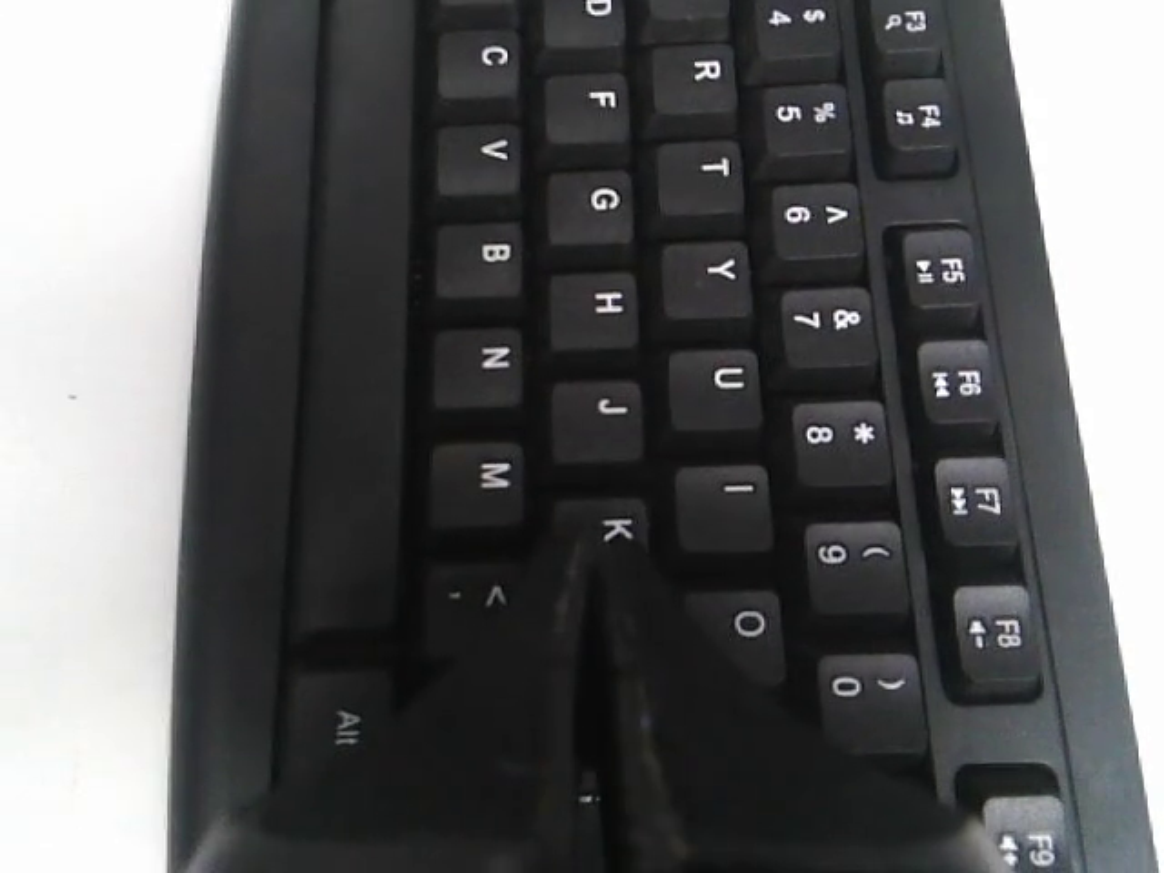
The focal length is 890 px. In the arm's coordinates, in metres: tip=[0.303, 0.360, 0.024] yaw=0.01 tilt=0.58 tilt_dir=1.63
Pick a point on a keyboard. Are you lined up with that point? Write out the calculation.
Keyboard: at (677, 277)
Spot straight below the gripper: (591, 649)
Offset right in the picture: about 0.014 m
Offset up in the picture: about 0.060 m
Picture right, in the arm's axes = (cos(yaw), sin(yaw)) = (cos(0.01), sin(0.01)) = (1.000, 0.010)
Picture up, in the arm's axes = (-sin(yaw), cos(yaw)) = (-0.010, 1.000)
Move = offset right * picture right + offset up * picture up = 0.014 * (1.000, 0.010) + 0.060 * (-0.010, 1.000) = (0.013, 0.060) m
Goal = tip + move = (0.303, 0.360) + (0.013, 0.060) = (0.316, 0.420) m
Distance to move = sqrt(0.013^2 + 0.060^2) = 0.061 m
Lined up (within 0.02 m)? 0.061 >= 0.02, so no
